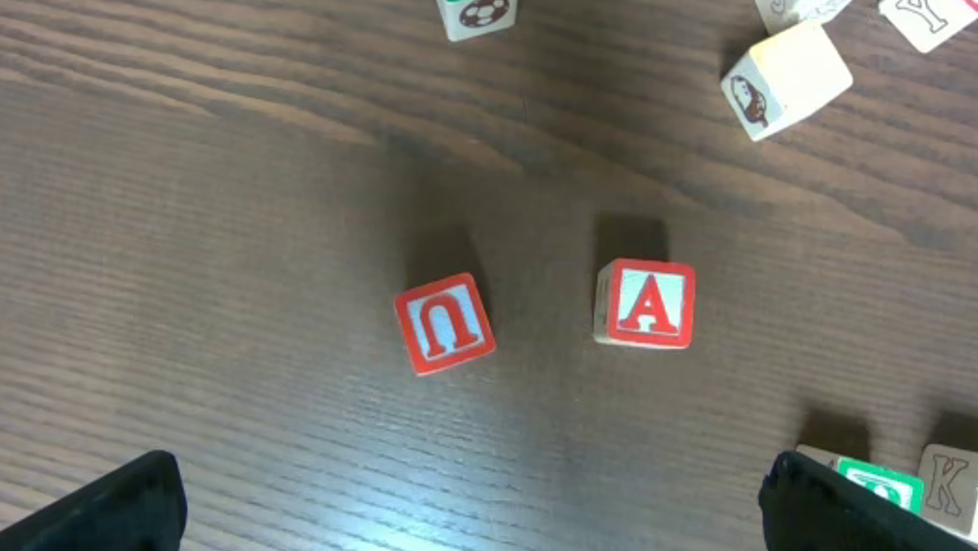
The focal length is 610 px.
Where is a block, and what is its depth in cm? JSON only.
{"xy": [439, 308], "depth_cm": 21.8}
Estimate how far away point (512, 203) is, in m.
0.25
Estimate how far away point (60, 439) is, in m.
0.24
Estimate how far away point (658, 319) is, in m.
0.22
